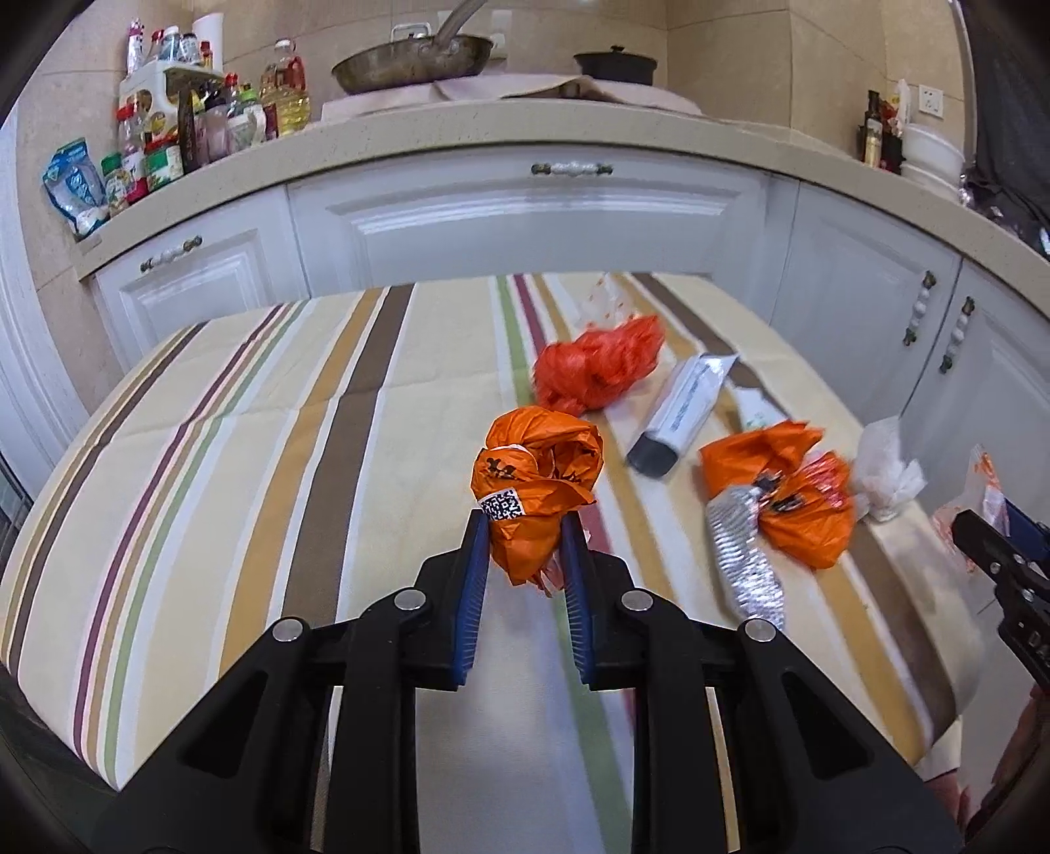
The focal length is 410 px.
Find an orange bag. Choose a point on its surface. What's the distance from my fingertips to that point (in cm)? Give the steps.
Where the fingertips would meet: pixel (526, 531), depth ≈ 13.1 cm
Orange bag: pixel (535, 487), depth ≈ 11.5 cm
Ahead = object depth − fingertip depth = 11.5 − 13.1 = -1.6 cm
Right of the fingertips ≈ 0.3 cm
Down from the fingertips ≈ -1.7 cm
Straight-line distance = √(ahead² + right² + down²) = √((-1.6)² + 0.3² + (-1.7)²) = 2.4 cm
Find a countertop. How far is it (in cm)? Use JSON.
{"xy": [525, 129], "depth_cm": 43.1}
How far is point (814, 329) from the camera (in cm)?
59.1
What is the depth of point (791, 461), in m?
0.168
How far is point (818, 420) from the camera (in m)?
0.244
